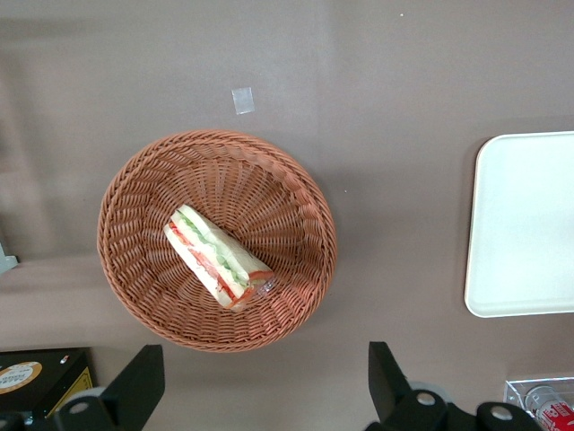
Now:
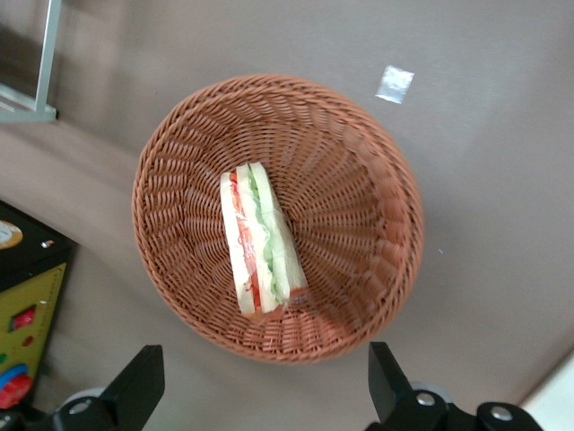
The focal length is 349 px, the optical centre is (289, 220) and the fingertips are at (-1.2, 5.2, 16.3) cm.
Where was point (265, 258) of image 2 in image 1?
[220, 263]
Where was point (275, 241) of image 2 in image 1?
[222, 249]
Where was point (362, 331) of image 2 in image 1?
[323, 276]
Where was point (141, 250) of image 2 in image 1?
[137, 316]
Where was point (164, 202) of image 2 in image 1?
[135, 273]
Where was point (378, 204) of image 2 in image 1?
[282, 184]
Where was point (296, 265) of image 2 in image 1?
[248, 257]
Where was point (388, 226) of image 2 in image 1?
[297, 195]
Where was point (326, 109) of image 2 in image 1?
[203, 143]
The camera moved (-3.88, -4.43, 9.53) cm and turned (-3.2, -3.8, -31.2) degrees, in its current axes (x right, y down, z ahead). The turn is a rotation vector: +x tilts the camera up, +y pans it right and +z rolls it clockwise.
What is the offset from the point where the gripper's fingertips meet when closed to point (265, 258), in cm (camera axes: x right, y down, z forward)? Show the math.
Match in image 1: (220, 263)
Lens distortion: small
With the camera's turn undone = (220, 263) rotated by (3.2, 3.8, 31.2) degrees = (236, 209)
Disparity in y = 209 - 258 = -49 px
Pixels from centre = 209 - 220 = -11 px
Depth = (focal length * move down - pixels from centre * move ahead) / disparity = (349 * (-4.43) - (-11) * 9.53) / (-49) = (-1546.07 - (-104.83)) / (-49) = -1441.24 / (-49) = 29.4 cm
Right of the camera = (x - centre x) * depth / focal length = (265 - 289) * 29.4 / 349 = -2.0 cm
Down from the camera = (y - centre y) * depth / focal length = (258 - 220) * 29.4 / 349 = 3.2 cm
Offset = (right, down, depth) - fingertips = (-2.0, 3.2, 29.4) - (-1.2, 5.2, 16.3) = (-0.8, -2.0, 13.1) cm
Would closing now pinch that exact spot? no
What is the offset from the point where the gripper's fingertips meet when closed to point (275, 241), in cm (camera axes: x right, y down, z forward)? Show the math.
Match in image 1: (222, 249)
Lens distortion: small
With the camera's turn undone = (222, 249) rotated by (3.2, 3.8, 31.2) degrees = (245, 198)
Disparity in y = 198 - 241 = -43 px
Pixels from centre = 198 - 220 = -22 px
Depth = (focal length * move down - pixels from centre * move ahead) / disparity = (349 * (-4.43) - (-22) * 9.53) / (-43) = (-1546.07 - (-209.66)) / (-43) = -1336.41 / (-43) = 31.1 cm
Right of the camera = (x - centre x) * depth / focal length = (275 - 289) * 31.1 / 349 = -1.2 cm
Down from the camera = (y - centre y) * depth / focal length = (241 - 220) * 31.1 / 349 = 1.9 cm
Offset = (right, down, depth) - fingertips = (-1.2, 1.9, 31.1) - (-1.2, 5.2, 16.3) = (0.0, -3.3, 14.8) cm
Would closing now pinch that exact spot? no
